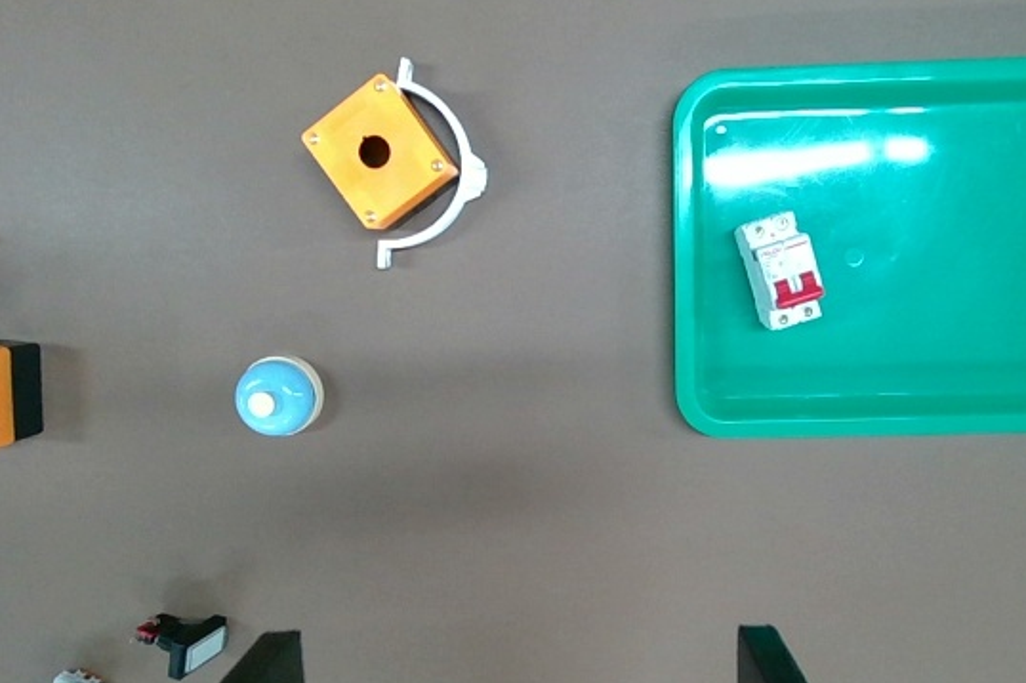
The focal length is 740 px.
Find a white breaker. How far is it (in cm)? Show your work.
Position in the image: (779, 254)
Edge pixels: (767, 218), (797, 323)
Size in the image = sqrt((797 - 767)^2 + (323 - 218)^2) = 109 px
True size ≈ 7.6 cm
Depth = focal length * true size / size in the image = 740 * 7.6 / 109 = 51.6 cm
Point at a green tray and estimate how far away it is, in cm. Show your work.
Position in the image: (969, 197)
Edge pixels: (914, 63), (922, 431)
Size in the image = sqrt((922 - 914)^2 + (431 - 63)^2) = 368 px
True size ≈ 26.1 cm
Depth = focal length * true size / size in the image = 740 * 26.1 / 368 = 52.5 cm
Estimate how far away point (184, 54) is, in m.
0.55
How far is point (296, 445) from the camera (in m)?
0.60
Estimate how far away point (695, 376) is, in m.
0.55
